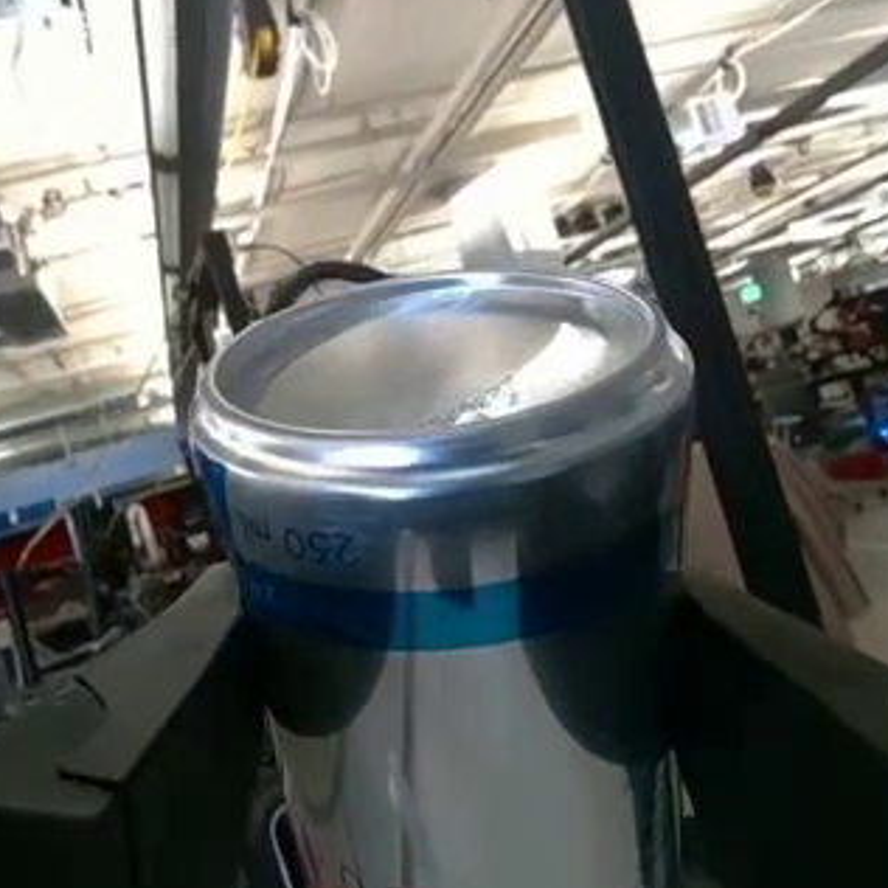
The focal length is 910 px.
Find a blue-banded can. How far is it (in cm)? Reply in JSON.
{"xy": [448, 712], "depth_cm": 8.4}
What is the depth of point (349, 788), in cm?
9.0
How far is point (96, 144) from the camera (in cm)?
356.4
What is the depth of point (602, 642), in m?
0.084
